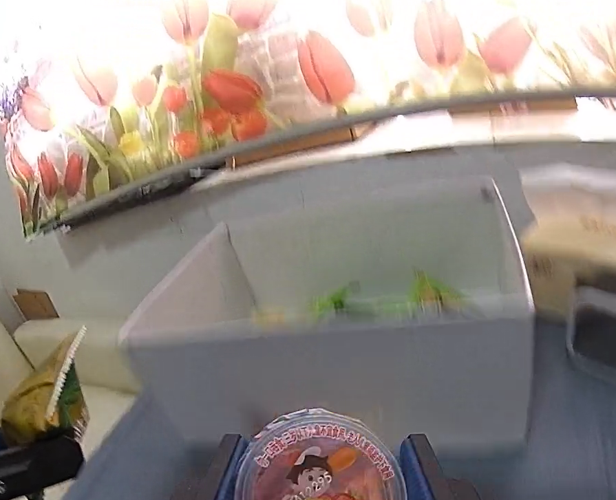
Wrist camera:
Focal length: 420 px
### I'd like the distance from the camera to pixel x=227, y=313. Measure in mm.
444

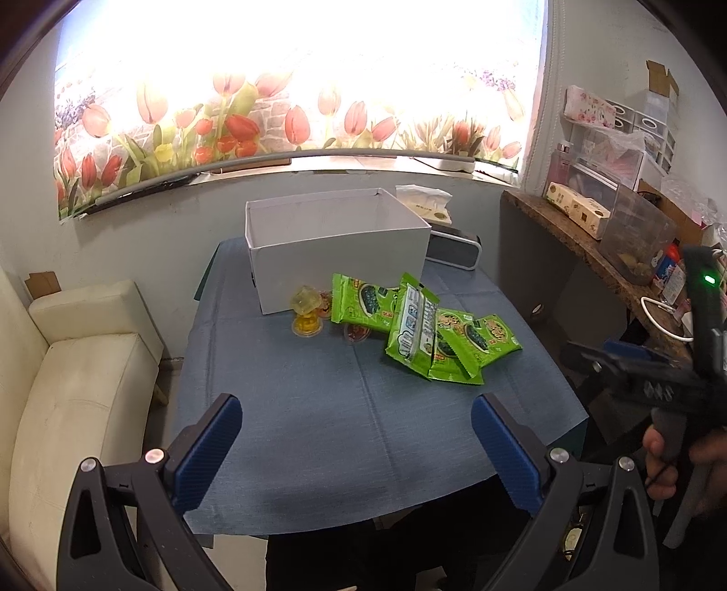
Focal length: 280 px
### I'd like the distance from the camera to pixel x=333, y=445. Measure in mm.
285

